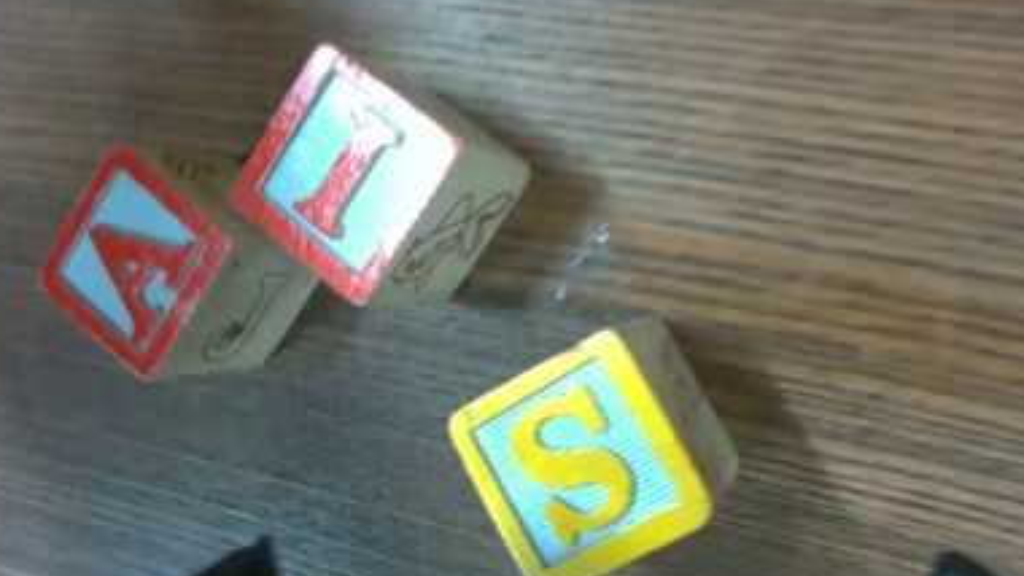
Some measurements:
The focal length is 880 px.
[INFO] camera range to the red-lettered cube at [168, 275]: 6 inches
